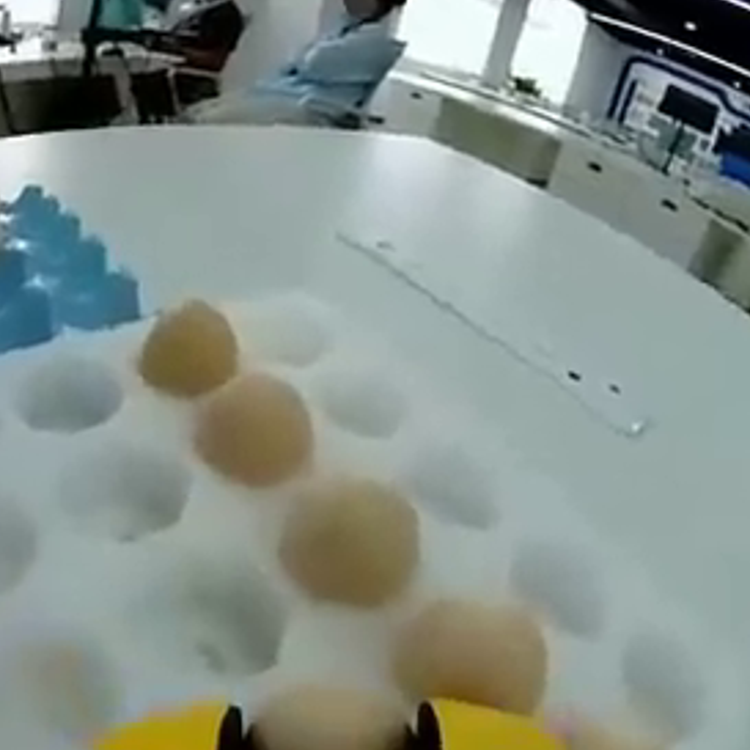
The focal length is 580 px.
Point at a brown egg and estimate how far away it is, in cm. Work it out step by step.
Pixel: (353, 550)
Edge pixels: (285, 528), (420, 555)
Apparent size = √((420 − 285)² + (555 − 528)²) = 138 px
True size ≈ 4.1 cm
Distance = focal length × true size ÷ apparent size = 580 × 4.1 ÷ 138 = 17.2 cm
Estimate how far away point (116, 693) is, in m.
0.13
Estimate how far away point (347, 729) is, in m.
0.10
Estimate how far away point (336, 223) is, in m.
0.51
